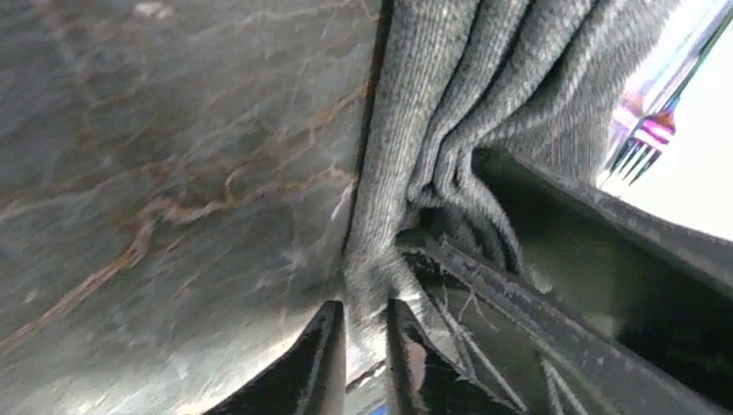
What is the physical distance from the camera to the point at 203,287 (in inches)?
3.93

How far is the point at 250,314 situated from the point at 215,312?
1.3 centimetres

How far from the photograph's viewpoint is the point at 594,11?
0.114 metres

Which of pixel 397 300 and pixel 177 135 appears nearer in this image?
pixel 177 135

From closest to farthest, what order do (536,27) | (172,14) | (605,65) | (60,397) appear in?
(172,14), (60,397), (536,27), (605,65)

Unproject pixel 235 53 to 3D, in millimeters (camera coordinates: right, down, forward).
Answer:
(-16, -18, 71)

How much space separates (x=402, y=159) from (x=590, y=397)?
59 millimetres

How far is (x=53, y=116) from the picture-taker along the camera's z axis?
0.190 ft

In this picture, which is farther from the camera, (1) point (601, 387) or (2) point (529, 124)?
(2) point (529, 124)

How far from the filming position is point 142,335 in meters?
0.094

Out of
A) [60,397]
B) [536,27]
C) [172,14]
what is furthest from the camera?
[536,27]

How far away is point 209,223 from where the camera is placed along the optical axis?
0.089 meters

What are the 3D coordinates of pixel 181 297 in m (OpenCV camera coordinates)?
(-0.030, 0.015, 0.096)

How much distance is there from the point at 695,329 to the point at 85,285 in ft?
0.382

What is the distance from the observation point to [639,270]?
0.124m

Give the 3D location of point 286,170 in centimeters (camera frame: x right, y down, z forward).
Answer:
(-1.3, -0.6, 9.7)

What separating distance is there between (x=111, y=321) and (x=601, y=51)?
10.7 cm

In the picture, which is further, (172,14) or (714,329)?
(714,329)

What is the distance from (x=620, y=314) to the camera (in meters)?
0.132

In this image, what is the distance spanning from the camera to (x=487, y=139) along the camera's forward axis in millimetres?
132

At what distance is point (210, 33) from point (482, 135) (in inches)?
2.82

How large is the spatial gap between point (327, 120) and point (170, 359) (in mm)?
53

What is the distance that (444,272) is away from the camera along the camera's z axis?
131 millimetres
